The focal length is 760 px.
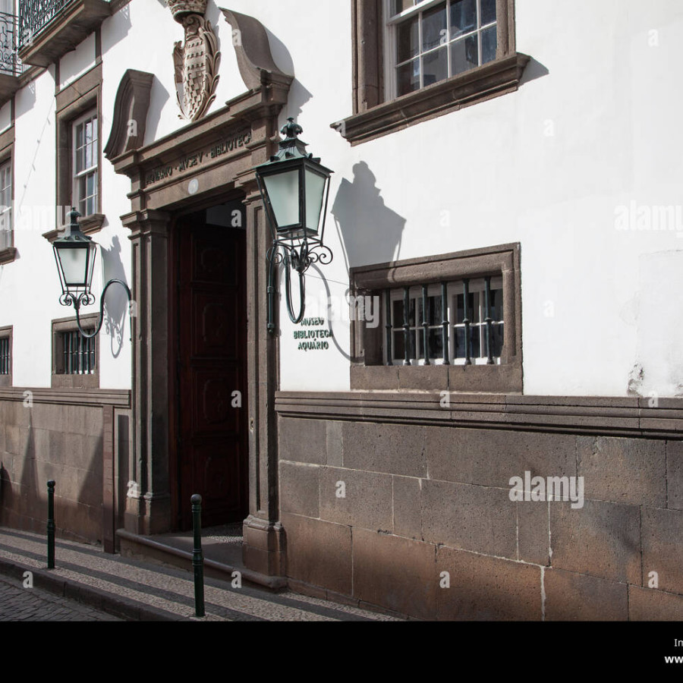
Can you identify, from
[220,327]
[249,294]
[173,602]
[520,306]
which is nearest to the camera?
[520,306]

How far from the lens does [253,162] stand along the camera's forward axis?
23.5 feet

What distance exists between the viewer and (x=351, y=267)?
629cm

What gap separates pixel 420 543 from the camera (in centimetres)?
557

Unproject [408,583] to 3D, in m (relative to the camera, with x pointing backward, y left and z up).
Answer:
(-5.66, -0.50, -1.79)

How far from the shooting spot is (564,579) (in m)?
4.68

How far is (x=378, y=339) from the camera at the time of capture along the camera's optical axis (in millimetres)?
6203

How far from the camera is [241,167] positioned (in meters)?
7.34

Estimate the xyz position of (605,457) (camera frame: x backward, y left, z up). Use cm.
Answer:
(-448, -155, -68)

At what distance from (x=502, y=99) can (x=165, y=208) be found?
478 cm

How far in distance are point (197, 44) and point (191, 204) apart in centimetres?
168

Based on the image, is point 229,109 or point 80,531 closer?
point 229,109

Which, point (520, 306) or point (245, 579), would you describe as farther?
point (245, 579)

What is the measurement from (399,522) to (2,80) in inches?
429

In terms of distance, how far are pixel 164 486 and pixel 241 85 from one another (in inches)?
180

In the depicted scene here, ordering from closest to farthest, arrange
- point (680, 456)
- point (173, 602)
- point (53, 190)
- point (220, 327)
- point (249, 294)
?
1. point (680, 456)
2. point (173, 602)
3. point (249, 294)
4. point (220, 327)
5. point (53, 190)

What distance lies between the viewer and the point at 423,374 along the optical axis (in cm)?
562

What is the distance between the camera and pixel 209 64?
7.90 m

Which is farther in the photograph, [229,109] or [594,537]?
[229,109]

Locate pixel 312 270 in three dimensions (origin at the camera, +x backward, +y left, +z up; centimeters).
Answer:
(-671, 26, 62)

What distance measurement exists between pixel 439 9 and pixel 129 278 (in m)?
5.18

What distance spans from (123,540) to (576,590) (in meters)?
5.98

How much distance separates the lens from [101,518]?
32.2 feet
